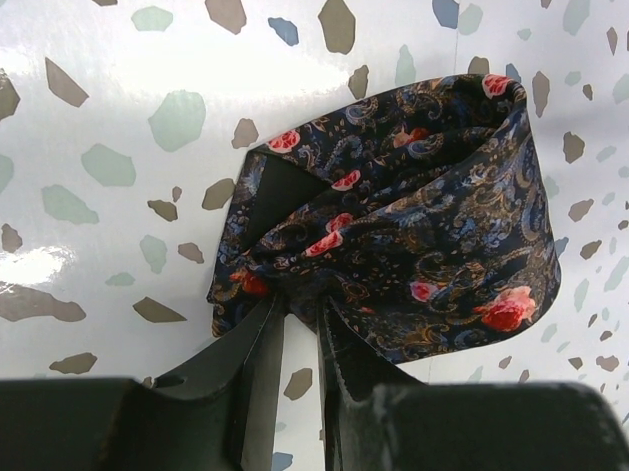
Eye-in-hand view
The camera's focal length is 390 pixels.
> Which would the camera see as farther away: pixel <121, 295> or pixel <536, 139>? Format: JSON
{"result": "pixel <536, 139>"}
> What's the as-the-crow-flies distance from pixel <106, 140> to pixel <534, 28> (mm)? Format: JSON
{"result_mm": 186}
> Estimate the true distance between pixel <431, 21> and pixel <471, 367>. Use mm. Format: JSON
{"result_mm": 175}
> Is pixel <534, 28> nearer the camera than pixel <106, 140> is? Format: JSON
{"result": false}
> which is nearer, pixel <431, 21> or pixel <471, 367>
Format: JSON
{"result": "pixel <431, 21>"}
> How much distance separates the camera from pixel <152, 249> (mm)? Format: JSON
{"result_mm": 133}
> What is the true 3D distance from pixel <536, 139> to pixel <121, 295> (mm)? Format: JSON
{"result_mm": 199}
